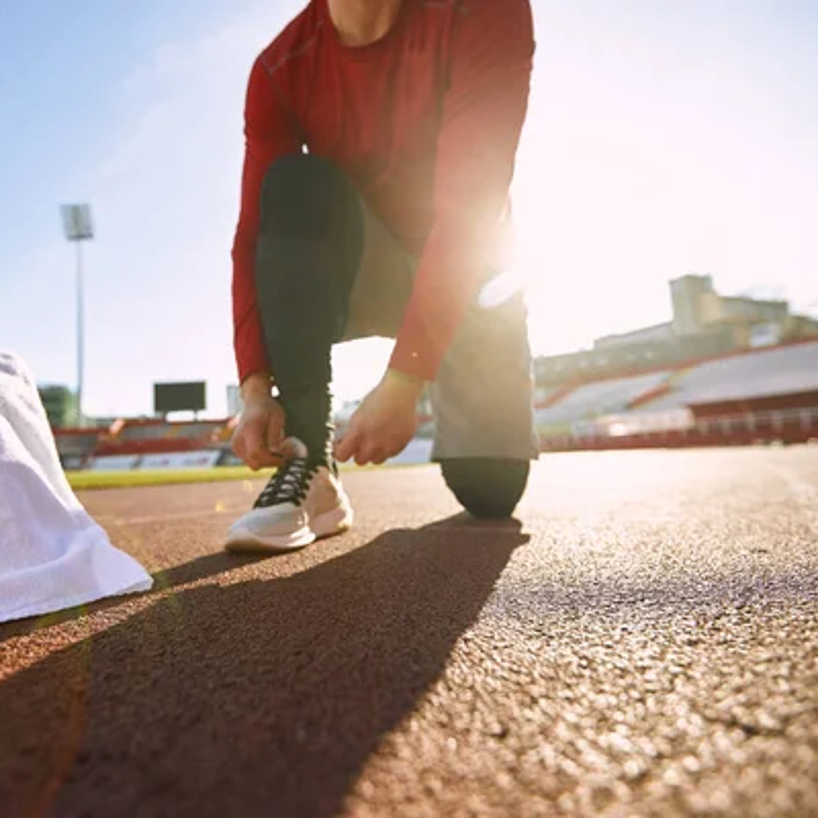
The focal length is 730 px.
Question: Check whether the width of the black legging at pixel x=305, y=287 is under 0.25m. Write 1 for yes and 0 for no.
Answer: 1

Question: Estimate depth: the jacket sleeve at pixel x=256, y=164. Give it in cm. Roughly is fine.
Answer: 114

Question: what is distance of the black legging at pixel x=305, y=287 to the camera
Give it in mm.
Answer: 1086

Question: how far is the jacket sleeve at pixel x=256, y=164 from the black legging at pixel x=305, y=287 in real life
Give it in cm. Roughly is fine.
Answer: 22

